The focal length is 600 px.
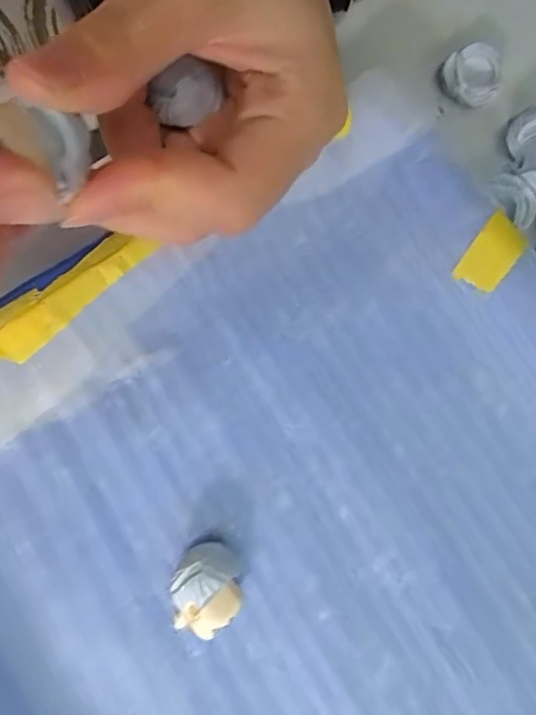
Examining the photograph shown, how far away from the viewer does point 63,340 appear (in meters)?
0.214

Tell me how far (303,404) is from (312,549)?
5.1 cm

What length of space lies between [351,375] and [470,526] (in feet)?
0.222

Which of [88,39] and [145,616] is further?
[145,616]

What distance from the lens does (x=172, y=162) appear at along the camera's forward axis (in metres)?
0.130

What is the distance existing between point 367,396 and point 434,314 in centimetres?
4.0

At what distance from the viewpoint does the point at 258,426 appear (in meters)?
0.228

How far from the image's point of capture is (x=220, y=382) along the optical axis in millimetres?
229

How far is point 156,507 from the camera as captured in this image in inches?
8.79

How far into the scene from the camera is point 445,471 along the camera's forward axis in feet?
0.746

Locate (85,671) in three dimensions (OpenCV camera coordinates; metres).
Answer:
(-0.064, 0.108, 0.216)

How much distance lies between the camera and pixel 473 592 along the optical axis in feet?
0.730

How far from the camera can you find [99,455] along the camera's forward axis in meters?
0.225

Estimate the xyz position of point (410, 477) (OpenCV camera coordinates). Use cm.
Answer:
(5.2, 4.3, 22.7)

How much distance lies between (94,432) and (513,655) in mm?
167

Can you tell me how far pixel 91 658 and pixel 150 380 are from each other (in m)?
0.098

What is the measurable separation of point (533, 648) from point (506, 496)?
0.168ft

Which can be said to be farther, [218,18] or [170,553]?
[170,553]

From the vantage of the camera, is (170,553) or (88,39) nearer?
(88,39)

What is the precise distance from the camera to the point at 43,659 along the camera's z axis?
0.215 meters

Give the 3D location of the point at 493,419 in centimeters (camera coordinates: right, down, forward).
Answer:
(8.3, 2.2, 22.8)
